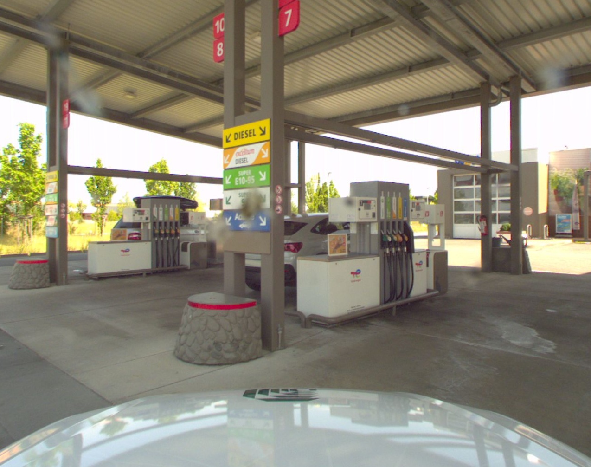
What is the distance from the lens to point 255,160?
17.2ft

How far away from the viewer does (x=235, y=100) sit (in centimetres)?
552

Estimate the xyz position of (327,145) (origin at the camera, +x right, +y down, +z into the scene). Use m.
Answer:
(0.47, -1.34, 6.93)

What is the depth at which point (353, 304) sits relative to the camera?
6.48 m

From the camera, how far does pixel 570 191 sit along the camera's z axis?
22947 mm

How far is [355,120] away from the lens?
15.7 metres

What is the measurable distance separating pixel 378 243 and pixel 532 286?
4.19 meters

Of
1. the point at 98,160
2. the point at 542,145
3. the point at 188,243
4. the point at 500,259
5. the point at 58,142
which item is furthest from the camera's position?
the point at 98,160

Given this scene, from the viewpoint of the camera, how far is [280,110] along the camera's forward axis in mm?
5097

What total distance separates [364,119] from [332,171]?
21.4 m

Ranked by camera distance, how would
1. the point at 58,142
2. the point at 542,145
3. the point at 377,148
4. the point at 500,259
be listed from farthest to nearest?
1. the point at 542,145
2. the point at 500,259
3. the point at 58,142
4. the point at 377,148

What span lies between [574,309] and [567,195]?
18.7 m

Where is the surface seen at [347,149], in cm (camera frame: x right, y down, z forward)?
(82, -134, 728)

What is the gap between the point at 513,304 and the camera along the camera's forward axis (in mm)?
7429

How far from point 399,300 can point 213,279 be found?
5193 mm

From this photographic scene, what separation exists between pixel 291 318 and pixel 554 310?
13.1ft

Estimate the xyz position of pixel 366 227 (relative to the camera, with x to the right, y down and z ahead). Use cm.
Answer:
(107, -10, 700)

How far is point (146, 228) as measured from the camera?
38.9 ft

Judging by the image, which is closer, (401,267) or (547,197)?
(401,267)

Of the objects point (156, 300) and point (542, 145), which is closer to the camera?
point (156, 300)

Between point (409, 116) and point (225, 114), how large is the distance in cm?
1014

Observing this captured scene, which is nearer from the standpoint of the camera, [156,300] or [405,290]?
[405,290]

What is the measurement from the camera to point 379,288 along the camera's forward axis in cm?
698
